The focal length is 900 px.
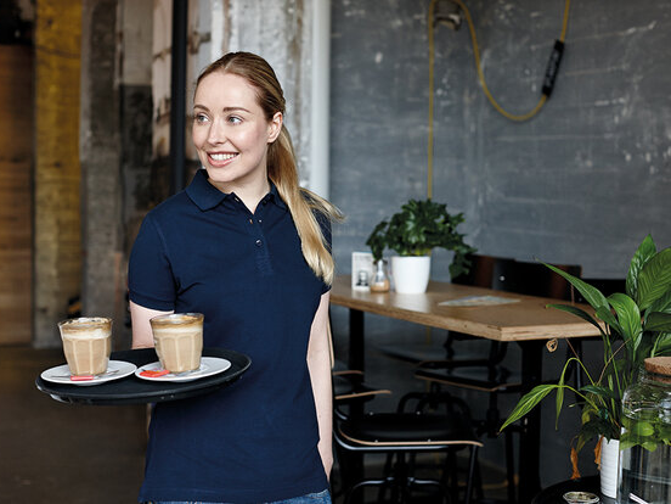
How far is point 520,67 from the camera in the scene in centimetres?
490

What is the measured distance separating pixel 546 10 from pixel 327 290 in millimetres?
3291

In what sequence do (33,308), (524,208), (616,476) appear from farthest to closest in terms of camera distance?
(33,308)
(524,208)
(616,476)

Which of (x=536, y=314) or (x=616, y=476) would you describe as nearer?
(x=616, y=476)

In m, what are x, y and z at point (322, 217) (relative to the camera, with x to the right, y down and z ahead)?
(-0.03, -0.08, 1.97)

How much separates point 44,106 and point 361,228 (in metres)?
4.54

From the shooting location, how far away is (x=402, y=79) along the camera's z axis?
5081 mm

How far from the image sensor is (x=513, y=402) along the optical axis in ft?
15.3

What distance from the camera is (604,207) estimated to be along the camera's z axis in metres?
4.37

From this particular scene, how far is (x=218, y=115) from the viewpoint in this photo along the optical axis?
1725 millimetres

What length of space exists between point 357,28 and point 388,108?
0.47 m

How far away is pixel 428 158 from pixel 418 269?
141 cm

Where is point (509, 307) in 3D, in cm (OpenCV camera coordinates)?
(67, 21, 346)

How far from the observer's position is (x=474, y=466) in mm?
3213

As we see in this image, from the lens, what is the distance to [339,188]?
4984 millimetres

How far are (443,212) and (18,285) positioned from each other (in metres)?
5.99

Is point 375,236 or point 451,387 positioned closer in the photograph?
point 375,236

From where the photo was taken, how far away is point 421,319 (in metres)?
3.29

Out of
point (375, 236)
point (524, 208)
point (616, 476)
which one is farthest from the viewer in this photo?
point (524, 208)

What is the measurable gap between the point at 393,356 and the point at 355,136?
51.9 inches

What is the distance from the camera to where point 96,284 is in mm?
7970

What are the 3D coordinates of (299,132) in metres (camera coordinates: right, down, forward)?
(-0.18, -0.61, 4.57)

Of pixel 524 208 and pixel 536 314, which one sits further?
pixel 524 208
